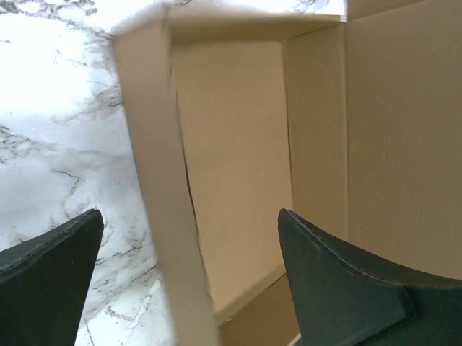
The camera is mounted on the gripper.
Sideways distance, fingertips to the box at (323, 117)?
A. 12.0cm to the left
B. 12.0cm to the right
B
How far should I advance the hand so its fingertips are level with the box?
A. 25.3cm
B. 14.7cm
B
